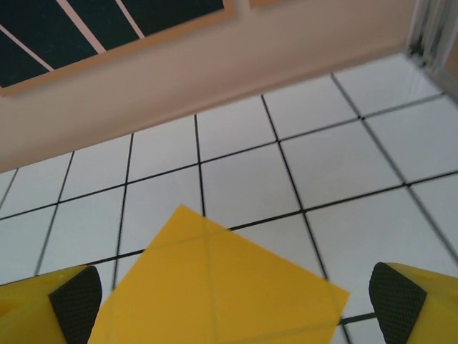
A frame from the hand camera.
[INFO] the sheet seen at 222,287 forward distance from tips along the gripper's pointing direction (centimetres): 11
